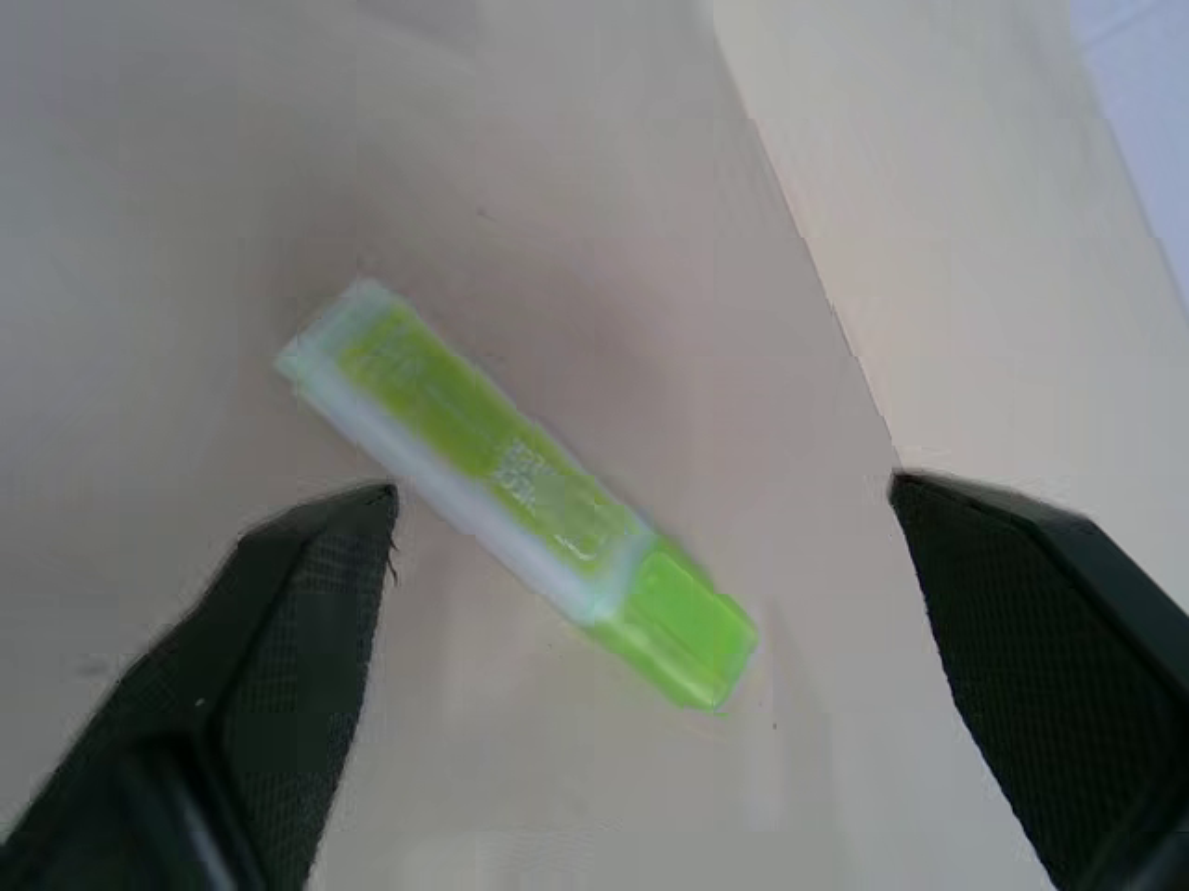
[request] Compute the real length of the green highlighter.
A. 21 cm
B. 8 cm
C. 13 cm
[reply] C. 13 cm
[request] Does the green highlighter fit in 1.7 cm of space side to side?
A. Yes
B. No
[reply] B. No
